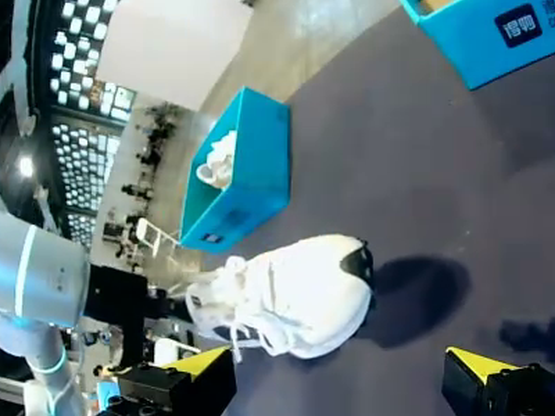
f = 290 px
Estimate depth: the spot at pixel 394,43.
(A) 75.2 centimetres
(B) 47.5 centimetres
(B)
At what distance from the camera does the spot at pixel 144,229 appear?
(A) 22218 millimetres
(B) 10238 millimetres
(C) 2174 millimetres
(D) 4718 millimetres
(D)
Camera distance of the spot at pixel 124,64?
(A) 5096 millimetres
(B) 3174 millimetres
(A)
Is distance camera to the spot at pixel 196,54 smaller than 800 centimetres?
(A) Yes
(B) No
(A)
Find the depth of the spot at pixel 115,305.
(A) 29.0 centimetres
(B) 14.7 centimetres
(A)
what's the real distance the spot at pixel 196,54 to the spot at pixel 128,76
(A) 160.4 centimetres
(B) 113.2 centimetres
(A)
